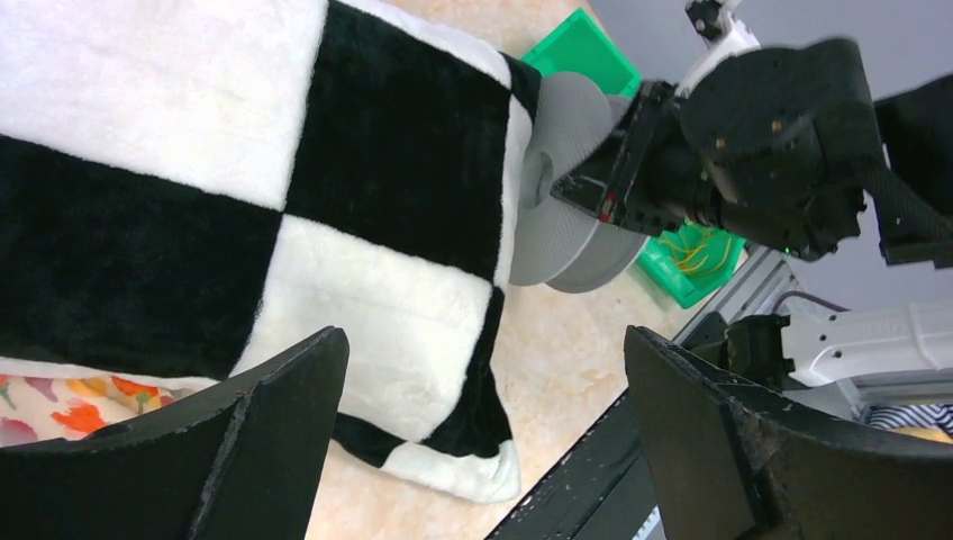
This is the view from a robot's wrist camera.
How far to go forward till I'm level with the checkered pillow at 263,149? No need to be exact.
5 inches

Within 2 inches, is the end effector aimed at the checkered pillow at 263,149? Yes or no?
no

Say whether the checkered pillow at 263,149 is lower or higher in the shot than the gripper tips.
higher

